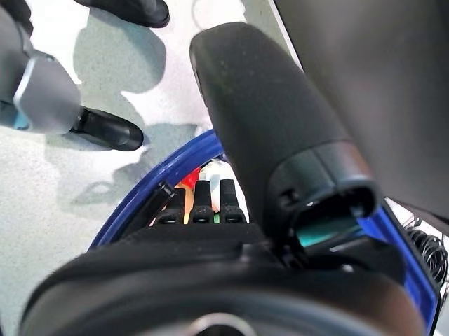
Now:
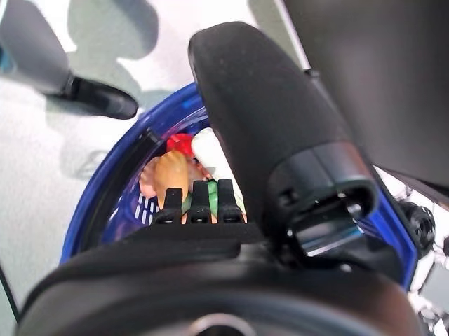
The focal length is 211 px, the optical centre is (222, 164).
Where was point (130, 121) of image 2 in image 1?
[136, 152]
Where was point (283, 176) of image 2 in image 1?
on the gripper
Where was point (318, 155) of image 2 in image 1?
on the gripper
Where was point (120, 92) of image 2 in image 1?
[127, 123]
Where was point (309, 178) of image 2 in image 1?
on the gripper
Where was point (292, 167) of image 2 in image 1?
on the gripper
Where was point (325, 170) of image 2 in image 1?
on the gripper
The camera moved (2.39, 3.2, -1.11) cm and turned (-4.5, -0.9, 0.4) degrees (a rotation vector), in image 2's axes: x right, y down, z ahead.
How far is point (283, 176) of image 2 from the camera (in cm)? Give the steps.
Same point in image 1: it moves with the camera, so can't triangulate
Estimated depth ≈ 5.0 cm
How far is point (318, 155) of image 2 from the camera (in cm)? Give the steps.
Same point in image 1: it moves with the camera, so can't triangulate
Estimated depth ≈ 5.0 cm
